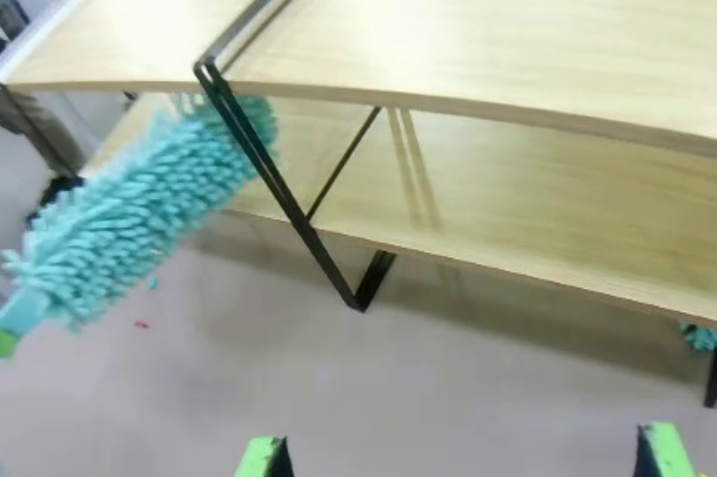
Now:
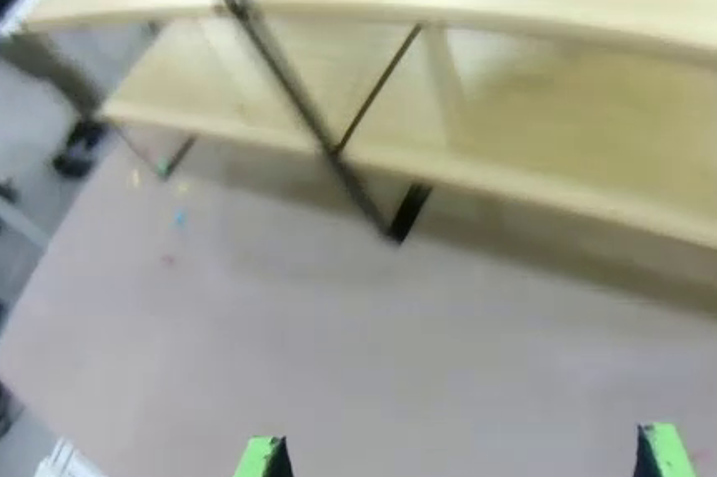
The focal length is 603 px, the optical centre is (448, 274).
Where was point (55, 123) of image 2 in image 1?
[32, 179]
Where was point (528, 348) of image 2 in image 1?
[489, 409]
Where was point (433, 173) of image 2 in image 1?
[396, 243]
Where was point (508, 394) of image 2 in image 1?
[470, 454]
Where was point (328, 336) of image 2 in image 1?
[296, 399]
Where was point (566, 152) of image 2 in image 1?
[522, 222]
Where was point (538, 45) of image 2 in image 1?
[497, 119]
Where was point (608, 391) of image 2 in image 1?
[567, 449]
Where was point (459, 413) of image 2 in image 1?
[424, 472]
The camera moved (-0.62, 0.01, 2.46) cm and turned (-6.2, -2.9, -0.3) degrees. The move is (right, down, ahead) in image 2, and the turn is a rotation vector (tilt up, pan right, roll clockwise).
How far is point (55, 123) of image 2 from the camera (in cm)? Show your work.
Match in image 1: (32, 179)
Lens distortion: too large to triangulate
Depth ≈ 235.0 cm
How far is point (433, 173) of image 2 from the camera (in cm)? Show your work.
Match in image 1: (396, 243)
Lens distortion: small
Corrected for the turn = (396, 243) rotated by (6.2, 2.9, 0.3) degrees = (427, 177)
Shift in x = 427 - 433 = -6 px, too small to triangulate
Depth ≈ 49.3 cm
